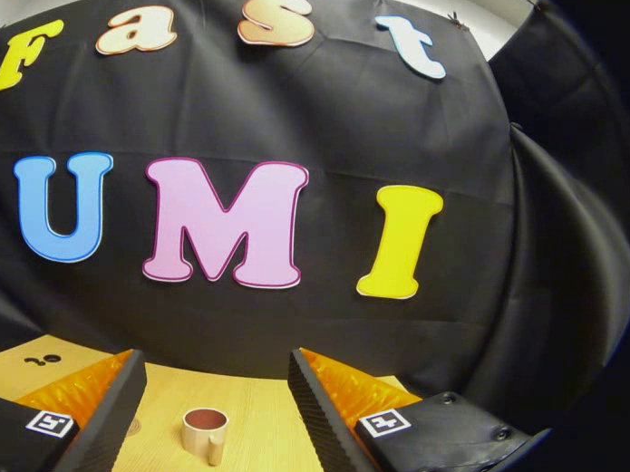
Tell me the distance from the camera to the cup at (205, 435).

32.7 cm

Tell me the distance from the camera to the surface at (163, 319).

62.3 cm

Tell me the distance from the camera to the surface at (322, 269).

66.6 cm

Tell me the distance from the camera to the surface at (362, 239).

67.7 cm

Tell me the distance from the camera to the surface at (122, 81).

51.5 cm

Tell me the distance from the camera to the surface at (103, 294).

58.3 cm

Tell me the distance from the camera to the surface at (12, 70).

37.6 cm

How far away from the viewer does the surface at (384, 161) sit?

66.9 cm

